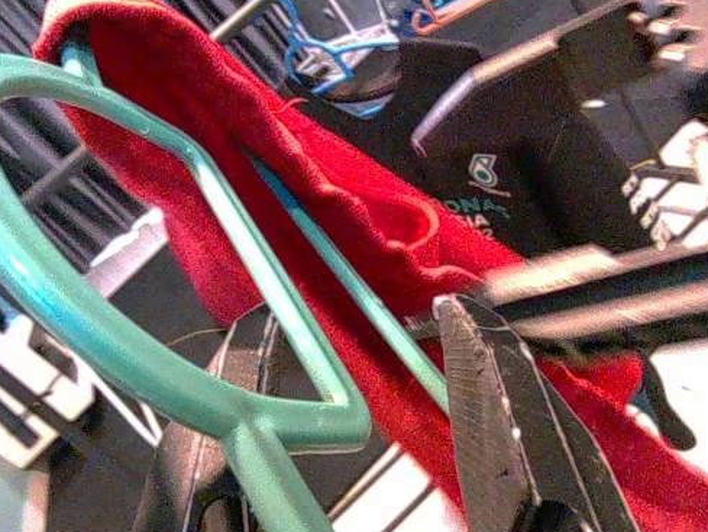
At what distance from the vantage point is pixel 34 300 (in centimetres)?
5.9

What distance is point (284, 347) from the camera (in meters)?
0.10

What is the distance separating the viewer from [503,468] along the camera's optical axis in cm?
7.5

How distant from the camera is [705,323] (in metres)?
0.12

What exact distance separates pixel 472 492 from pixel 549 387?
0.02 metres

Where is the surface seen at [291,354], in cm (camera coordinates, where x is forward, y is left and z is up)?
(9.8, 1.0, -1.5)

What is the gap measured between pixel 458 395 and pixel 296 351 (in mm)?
27

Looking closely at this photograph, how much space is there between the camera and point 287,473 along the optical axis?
0.07 m

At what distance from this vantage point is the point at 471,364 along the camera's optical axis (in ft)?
0.30

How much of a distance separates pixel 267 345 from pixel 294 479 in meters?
0.03

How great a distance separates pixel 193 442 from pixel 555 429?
45mm

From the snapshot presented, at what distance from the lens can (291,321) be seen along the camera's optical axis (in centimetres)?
9.7

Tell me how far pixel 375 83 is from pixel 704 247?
1.637ft

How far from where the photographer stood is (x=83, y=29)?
101mm

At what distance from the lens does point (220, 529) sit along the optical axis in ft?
0.21

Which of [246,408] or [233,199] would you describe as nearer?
[246,408]

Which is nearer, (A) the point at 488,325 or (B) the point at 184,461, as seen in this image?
(B) the point at 184,461

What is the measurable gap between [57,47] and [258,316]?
5.9cm

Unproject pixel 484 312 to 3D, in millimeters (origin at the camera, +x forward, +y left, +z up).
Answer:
(99, -21, -8)

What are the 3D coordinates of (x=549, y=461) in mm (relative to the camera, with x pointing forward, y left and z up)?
(71, -23, -23)

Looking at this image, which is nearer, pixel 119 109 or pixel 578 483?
pixel 578 483
